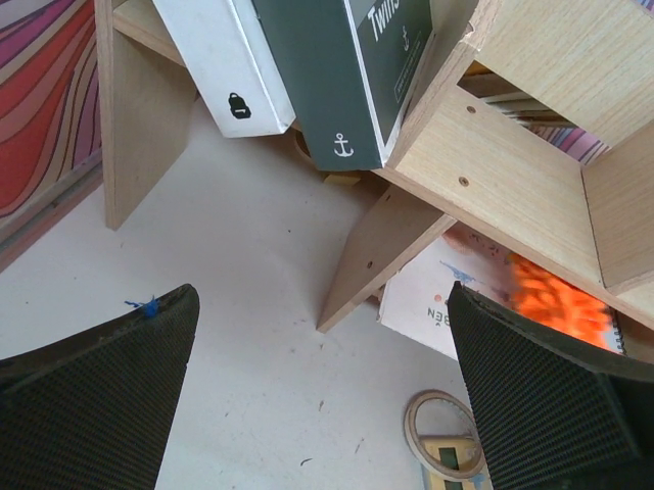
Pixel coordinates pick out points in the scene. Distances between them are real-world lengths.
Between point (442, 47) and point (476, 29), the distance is forty-four millimetres.
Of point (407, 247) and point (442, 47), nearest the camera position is point (442, 47).
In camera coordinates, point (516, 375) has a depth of ninety-six millimetres.
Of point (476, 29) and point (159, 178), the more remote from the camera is point (159, 178).
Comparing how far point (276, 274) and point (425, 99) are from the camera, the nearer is point (425, 99).
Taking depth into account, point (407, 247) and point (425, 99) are one hundred twenty-nine millimetres apart.
